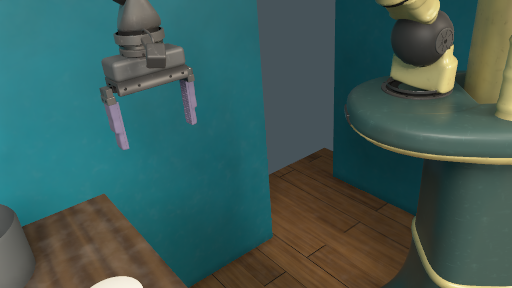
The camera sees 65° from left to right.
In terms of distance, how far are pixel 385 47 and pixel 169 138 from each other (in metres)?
1.115

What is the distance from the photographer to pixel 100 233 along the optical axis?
83.3cm

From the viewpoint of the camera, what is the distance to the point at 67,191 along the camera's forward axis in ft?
4.246

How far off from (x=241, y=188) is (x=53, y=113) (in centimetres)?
84.9

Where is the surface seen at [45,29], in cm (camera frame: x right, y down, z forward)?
(-58.3, -31.7, 111.3)

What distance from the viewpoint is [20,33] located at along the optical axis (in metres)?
1.079

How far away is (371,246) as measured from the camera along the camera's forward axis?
191.9cm

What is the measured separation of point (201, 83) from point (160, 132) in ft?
0.770

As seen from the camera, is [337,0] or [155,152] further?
[337,0]

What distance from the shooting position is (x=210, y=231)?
1747mm

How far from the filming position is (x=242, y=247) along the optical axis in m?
1.911

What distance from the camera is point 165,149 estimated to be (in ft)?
4.840

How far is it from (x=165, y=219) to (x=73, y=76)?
653 mm

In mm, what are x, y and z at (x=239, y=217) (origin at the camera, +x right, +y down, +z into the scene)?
(-75, 336, 1834)

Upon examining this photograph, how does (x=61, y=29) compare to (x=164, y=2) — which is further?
(x=164, y=2)

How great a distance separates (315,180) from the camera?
247.7 cm

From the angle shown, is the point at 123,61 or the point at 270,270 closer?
the point at 123,61

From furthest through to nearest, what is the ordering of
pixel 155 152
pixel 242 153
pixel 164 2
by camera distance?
1. pixel 242 153
2. pixel 155 152
3. pixel 164 2

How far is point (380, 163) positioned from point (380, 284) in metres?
0.688

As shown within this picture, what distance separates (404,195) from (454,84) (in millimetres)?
1373

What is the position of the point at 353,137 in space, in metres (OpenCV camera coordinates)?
(0.548, -0.037, 2.259)

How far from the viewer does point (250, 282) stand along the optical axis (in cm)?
177.1

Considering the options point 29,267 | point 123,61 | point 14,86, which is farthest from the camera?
point 14,86
